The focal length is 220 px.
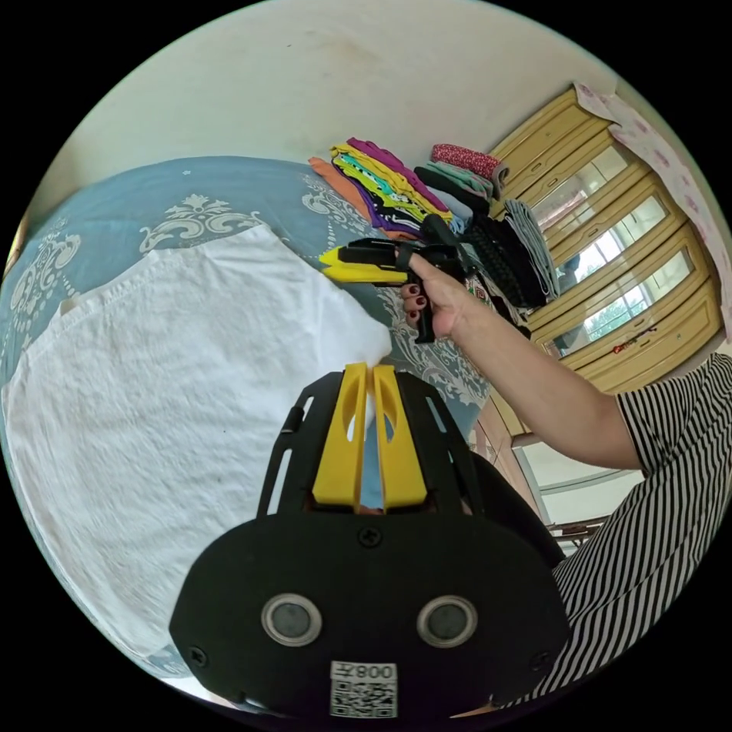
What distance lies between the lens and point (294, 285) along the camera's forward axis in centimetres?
36.4

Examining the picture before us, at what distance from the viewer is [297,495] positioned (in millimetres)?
59

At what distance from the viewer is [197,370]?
0.790ft

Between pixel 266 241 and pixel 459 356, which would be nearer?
pixel 266 241

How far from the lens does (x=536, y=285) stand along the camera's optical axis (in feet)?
2.554

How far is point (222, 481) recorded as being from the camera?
0.198 m

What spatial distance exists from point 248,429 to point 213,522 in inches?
4.94

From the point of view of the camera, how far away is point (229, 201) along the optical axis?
0.410 meters

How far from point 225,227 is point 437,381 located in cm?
60.0

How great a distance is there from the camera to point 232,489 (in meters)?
0.199

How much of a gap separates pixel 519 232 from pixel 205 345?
3.904ft

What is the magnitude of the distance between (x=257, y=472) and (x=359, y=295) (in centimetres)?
40.1

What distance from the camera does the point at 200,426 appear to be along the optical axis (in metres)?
0.214

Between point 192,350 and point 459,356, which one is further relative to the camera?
point 459,356

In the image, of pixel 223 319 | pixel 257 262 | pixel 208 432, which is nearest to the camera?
pixel 208 432

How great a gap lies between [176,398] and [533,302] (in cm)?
124.7

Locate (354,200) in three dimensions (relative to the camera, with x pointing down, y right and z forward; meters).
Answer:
(-0.629, -0.045, 0.686)

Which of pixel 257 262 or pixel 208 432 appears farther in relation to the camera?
pixel 257 262

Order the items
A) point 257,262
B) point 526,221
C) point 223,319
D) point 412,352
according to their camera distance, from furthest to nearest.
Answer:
1. point 526,221
2. point 412,352
3. point 257,262
4. point 223,319

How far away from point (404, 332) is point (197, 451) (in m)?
0.451

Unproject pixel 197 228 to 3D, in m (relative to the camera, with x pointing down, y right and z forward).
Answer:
(-0.304, -0.368, 0.330)

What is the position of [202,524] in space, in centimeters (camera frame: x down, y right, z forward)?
(17.8, -18.7, 16.0)

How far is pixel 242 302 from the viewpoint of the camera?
31.7cm
